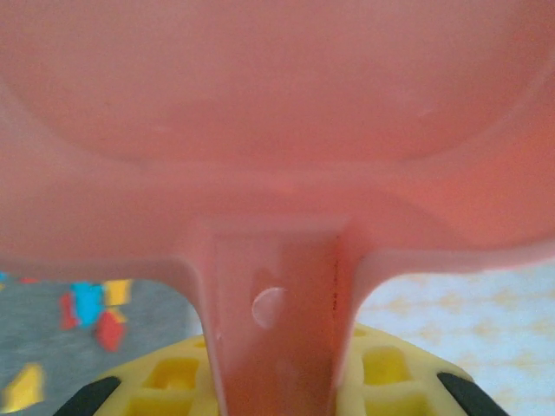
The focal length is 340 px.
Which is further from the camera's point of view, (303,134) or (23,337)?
(23,337)

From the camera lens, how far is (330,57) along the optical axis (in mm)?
72

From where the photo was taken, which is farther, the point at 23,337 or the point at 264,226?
the point at 23,337

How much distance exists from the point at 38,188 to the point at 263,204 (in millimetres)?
46

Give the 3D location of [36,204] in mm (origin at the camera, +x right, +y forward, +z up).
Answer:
(-45, 65, 1)

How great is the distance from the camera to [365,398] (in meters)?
0.06

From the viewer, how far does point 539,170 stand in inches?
2.60

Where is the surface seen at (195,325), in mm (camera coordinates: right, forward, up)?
(-204, 892, -306)

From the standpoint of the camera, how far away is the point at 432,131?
7.6cm

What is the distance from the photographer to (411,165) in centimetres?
7.7

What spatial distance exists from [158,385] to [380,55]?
0.272ft

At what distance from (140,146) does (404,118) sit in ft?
0.20

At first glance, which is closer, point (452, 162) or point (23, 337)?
point (452, 162)

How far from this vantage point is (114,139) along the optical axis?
7.8 centimetres

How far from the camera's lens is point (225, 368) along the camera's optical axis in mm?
69

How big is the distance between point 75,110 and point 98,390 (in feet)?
0.19

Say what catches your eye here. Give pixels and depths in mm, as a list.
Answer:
- pink dustpan [277,104]: 76 mm

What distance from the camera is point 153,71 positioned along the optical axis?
0.07 metres
